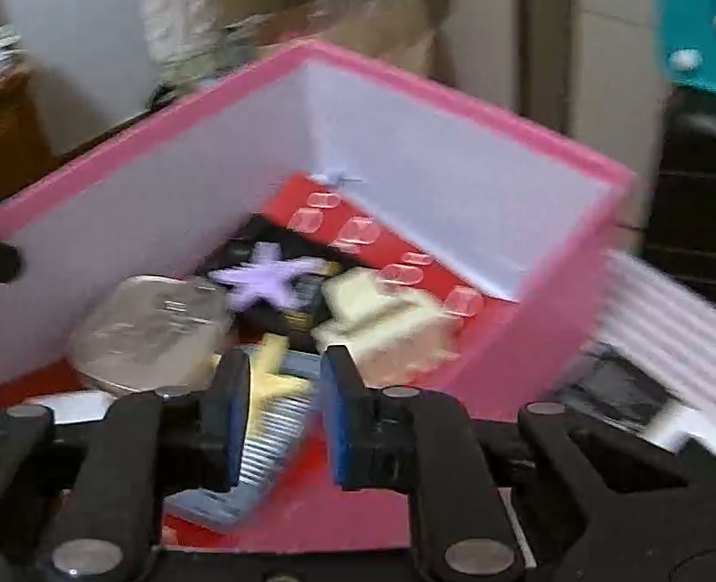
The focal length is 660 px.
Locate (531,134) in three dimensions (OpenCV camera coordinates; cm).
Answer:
(7.8, -6.7, 28.2)

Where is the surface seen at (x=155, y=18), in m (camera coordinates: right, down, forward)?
(-0.309, -0.420, 0.936)

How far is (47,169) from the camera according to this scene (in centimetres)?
113.2

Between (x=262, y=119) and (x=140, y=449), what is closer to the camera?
(x=140, y=449)

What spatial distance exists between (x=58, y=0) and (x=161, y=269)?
126.6 centimetres

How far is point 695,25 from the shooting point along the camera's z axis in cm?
65.8

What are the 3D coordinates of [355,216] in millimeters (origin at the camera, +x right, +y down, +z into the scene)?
(-1, -43, 383)

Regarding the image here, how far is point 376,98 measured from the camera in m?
0.346

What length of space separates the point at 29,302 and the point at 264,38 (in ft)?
3.243

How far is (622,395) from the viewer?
0.304m

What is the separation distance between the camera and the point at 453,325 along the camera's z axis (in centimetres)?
30.6

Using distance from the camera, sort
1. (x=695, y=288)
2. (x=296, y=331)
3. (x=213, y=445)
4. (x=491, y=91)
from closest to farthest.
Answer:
(x=213, y=445) → (x=296, y=331) → (x=695, y=288) → (x=491, y=91)

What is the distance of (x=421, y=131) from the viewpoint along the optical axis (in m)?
0.334

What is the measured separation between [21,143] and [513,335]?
1.101 m

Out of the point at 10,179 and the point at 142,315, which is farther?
the point at 10,179

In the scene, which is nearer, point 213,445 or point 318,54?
point 213,445

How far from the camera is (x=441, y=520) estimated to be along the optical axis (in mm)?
68

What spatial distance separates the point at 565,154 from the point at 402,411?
20.7 centimetres

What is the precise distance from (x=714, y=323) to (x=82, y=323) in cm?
34.0

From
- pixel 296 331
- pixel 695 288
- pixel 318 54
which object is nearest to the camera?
pixel 296 331

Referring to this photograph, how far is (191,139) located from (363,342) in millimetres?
145

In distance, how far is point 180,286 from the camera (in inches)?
13.27

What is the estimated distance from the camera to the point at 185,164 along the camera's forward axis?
345 mm
